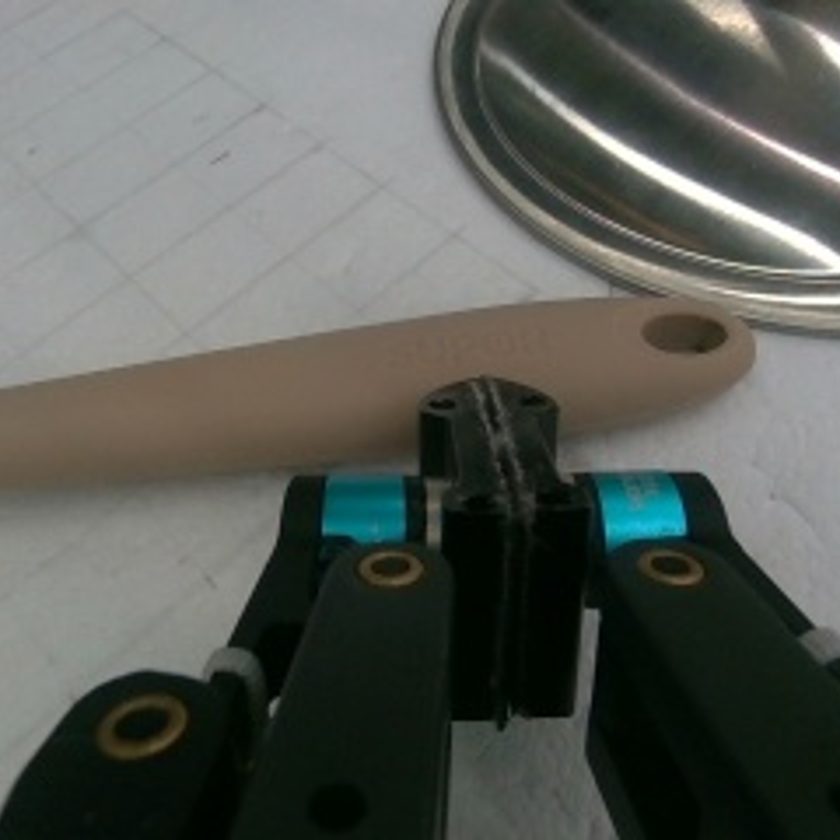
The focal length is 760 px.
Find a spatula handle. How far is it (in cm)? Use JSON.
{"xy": [187, 411], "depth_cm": 10.0}
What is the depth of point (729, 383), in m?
0.11
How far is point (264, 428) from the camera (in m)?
0.10
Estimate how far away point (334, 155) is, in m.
0.15
